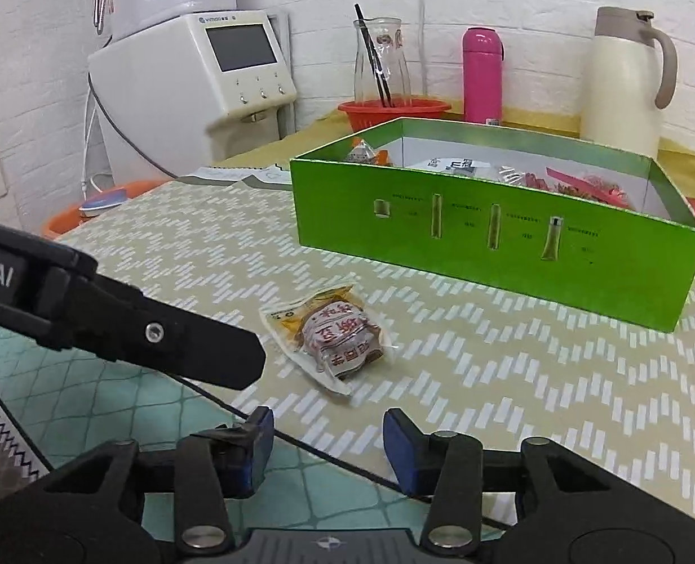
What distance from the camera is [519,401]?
0.574 ft

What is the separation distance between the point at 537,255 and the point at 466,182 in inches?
2.35

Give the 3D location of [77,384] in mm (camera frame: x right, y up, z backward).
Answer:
(-152, -56, -197)

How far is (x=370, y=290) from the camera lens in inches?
10.36

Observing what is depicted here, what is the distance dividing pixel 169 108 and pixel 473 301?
727 millimetres

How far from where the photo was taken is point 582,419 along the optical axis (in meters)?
0.161

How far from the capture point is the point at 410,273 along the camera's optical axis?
0.917 feet

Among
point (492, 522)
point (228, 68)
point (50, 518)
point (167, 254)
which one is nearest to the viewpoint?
point (50, 518)

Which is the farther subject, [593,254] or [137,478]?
[593,254]

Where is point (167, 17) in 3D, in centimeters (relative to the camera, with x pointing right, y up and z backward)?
(-33.7, 52.0, -64.2)

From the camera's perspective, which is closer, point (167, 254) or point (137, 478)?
point (137, 478)

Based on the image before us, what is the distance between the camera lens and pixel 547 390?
0.587 ft

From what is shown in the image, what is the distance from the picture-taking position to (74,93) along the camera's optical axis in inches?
32.92

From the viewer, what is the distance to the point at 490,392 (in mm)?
182

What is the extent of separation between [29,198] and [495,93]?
103.5 centimetres

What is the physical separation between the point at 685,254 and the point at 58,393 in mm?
361

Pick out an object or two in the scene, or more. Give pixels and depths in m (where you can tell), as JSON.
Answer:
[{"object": "glass carafe", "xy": [381, 62]}, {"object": "white countertop appliance", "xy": [216, 76], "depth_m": 0.652}, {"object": "cream thermal jug", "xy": [625, 79], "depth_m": 0.439}, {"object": "red plastic basket", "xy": [394, 111]}, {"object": "chevron-patterned tablecloth", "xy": [526, 374], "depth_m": 0.189}, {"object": "green cardboard box", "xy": [492, 239], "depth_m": 0.242}]

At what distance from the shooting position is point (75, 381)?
0.199 metres
